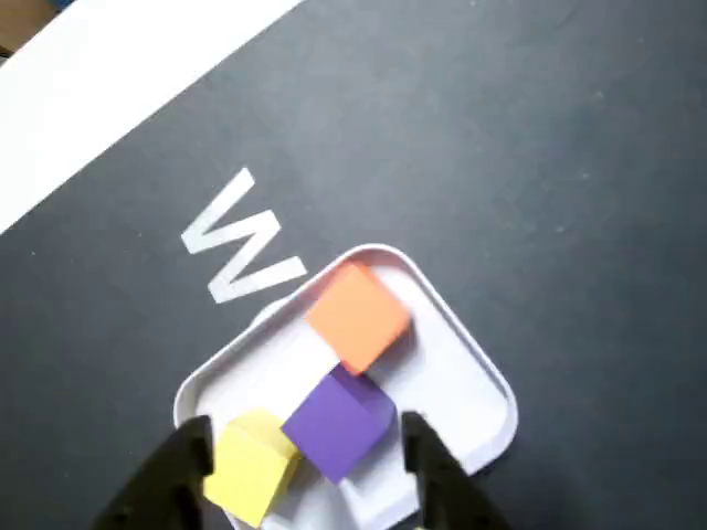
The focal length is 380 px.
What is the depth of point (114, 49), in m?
0.173
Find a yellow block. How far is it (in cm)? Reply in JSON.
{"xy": [253, 463], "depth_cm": 12.2}
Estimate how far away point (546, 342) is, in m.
0.137
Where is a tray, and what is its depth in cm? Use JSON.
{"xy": [464, 387], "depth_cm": 13.9}
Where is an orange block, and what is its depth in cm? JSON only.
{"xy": [359, 315], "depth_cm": 12.2}
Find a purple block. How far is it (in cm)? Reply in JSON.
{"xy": [336, 425], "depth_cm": 11.8}
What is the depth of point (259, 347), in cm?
15.2
